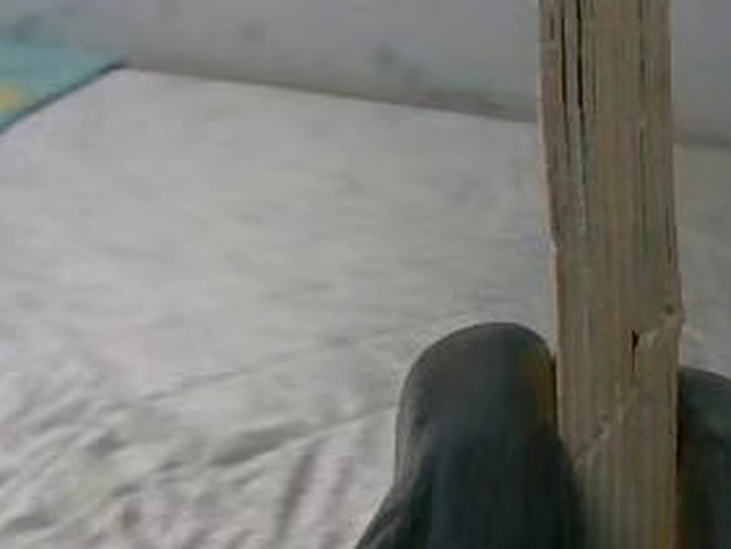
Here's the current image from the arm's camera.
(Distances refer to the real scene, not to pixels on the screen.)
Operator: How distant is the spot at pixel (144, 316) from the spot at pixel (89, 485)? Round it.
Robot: 23 centimeters
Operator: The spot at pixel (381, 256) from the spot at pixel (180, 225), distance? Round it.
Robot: 20 centimeters
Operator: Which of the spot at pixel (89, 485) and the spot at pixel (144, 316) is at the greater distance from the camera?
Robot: the spot at pixel (144, 316)
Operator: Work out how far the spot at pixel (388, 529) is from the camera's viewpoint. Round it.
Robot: 7 centimeters
